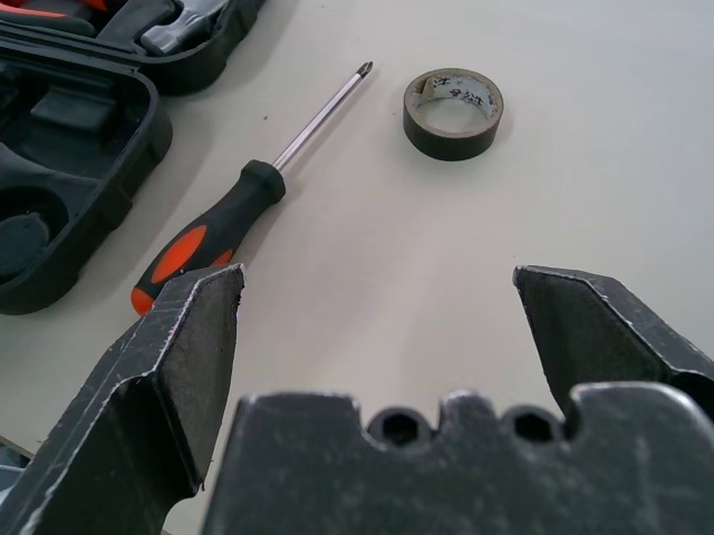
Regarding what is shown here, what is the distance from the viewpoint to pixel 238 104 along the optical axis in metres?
0.261

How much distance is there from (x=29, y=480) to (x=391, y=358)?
15.2 cm

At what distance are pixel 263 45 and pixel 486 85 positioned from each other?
0.144m

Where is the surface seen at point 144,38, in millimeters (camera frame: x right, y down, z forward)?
(-122, -133, 258)

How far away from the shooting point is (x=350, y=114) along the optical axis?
0.838ft

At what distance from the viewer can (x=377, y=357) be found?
0.626 ft

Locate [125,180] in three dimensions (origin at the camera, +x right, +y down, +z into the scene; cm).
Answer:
(-11.0, -4.1, 21.5)

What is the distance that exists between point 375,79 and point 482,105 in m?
0.067

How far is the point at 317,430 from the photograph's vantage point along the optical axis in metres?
0.048

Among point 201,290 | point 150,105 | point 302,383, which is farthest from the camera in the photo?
point 150,105

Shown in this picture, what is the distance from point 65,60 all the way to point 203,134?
0.273ft

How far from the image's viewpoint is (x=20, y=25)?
0.263 m

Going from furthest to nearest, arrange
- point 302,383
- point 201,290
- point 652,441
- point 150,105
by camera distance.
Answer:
point 150,105 → point 302,383 → point 201,290 → point 652,441

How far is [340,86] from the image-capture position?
0.266m

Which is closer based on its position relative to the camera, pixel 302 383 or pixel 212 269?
pixel 212 269

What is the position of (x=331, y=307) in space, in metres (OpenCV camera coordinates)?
(-0.009, 0.020, 0.204)

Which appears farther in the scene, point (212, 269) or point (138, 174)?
point (138, 174)

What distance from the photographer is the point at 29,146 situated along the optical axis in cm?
24.3

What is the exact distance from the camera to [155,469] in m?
0.061

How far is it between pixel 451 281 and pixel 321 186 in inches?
3.30

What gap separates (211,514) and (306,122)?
0.238 metres

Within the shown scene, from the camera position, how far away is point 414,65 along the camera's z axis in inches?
10.69

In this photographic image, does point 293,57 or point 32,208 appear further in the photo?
point 293,57
